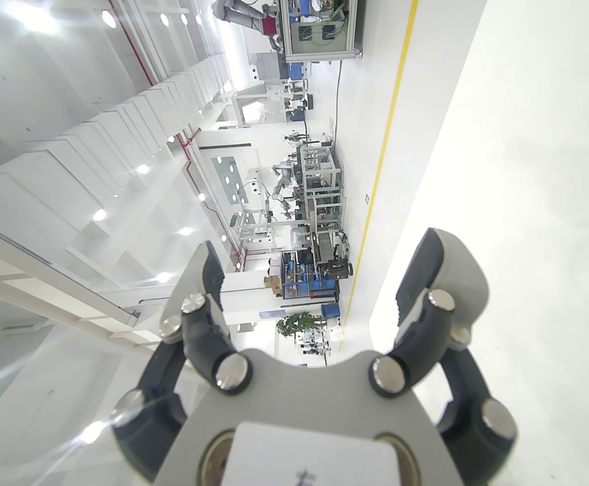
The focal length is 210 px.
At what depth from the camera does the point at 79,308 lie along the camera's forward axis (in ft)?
9.785

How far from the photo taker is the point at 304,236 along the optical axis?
16.005 ft

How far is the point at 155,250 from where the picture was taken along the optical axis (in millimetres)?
4255

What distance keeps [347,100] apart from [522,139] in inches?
144.59

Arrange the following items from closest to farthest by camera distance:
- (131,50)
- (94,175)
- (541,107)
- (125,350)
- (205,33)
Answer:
1. (541,107)
2. (94,175)
3. (131,50)
4. (125,350)
5. (205,33)

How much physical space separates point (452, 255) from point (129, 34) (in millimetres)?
5001

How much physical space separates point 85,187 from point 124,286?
2245mm

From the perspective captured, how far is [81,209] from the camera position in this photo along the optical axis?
87.71 inches

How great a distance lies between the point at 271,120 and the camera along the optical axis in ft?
19.597

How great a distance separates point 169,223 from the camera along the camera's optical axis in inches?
180.92

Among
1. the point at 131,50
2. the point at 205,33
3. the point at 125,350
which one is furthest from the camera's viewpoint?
the point at 205,33

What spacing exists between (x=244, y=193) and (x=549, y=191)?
6588 millimetres

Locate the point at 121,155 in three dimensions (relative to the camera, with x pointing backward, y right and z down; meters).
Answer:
(-2.663, -2.471, -0.924)

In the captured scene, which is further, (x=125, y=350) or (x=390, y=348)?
(x=125, y=350)

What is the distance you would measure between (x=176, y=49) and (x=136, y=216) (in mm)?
3248

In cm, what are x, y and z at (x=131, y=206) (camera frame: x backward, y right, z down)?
(-354.5, -312.7, -35.7)

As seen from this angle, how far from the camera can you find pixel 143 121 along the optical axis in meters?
2.981

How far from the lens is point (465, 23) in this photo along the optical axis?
1050 millimetres

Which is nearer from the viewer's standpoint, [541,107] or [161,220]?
[541,107]

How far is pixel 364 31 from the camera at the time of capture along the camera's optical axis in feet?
7.702

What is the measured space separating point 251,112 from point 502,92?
671.7cm

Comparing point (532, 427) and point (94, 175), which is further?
point (94, 175)

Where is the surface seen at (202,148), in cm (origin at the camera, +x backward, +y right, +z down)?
(-587.9, -316.4, -224.9)
